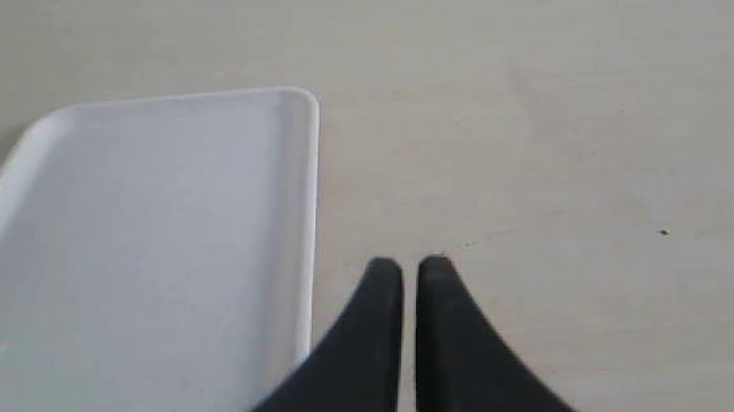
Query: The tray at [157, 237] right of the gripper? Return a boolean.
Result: False
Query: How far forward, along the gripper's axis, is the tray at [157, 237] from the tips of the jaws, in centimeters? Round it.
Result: I'd say 22cm.
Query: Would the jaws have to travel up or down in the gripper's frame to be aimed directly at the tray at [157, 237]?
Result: It's down in the gripper's frame.
